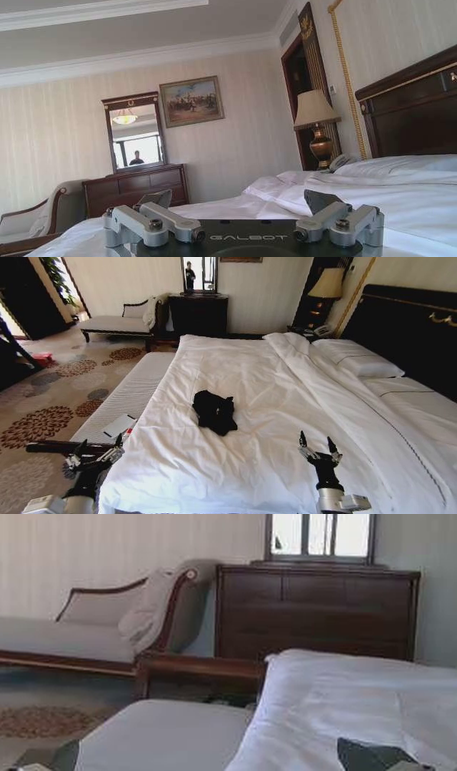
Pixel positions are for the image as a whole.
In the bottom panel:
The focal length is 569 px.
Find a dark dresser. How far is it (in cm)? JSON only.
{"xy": [316, 609], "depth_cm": 329.1}
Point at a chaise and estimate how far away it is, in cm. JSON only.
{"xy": [61, 634], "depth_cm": 368.1}
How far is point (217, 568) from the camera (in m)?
3.444
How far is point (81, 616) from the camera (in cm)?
411.5
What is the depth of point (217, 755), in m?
1.437
